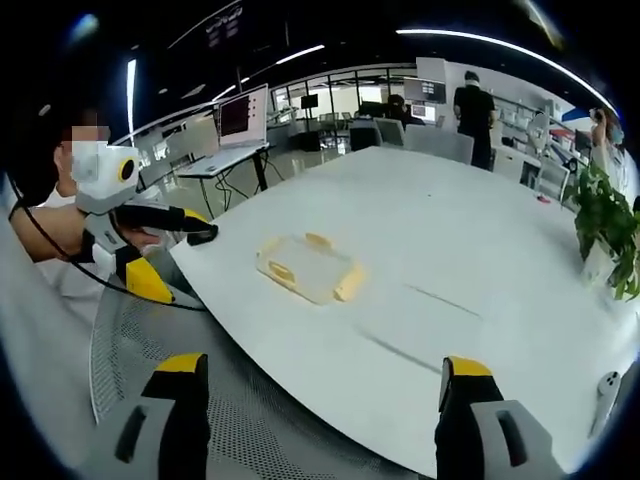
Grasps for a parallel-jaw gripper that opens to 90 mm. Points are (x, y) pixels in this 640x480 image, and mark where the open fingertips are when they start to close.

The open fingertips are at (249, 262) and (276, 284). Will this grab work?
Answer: No

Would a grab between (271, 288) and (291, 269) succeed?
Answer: Yes

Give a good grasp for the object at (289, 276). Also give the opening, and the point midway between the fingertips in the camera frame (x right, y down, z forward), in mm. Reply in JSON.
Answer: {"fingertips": [[267, 268], [301, 291]], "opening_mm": 90, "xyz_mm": [-62, 37, 338]}

